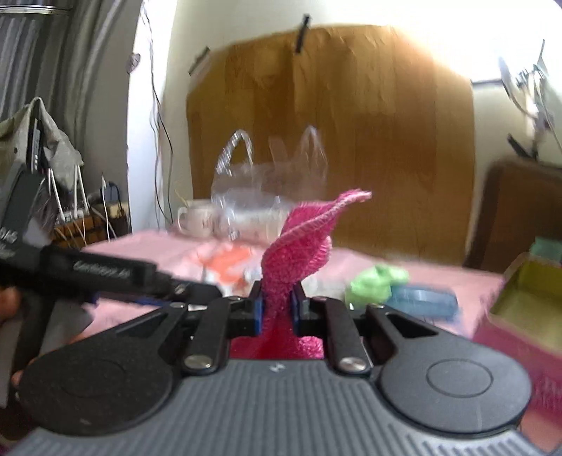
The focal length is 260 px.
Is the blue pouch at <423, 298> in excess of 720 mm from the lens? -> No.
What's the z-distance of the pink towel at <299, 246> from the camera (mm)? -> 112 mm.
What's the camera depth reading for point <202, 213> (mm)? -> 620 mm.
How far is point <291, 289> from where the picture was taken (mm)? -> 114 mm.
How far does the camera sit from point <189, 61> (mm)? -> 712 mm.
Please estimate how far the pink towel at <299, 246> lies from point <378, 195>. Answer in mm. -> 493 mm.
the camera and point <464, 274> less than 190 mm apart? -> No.
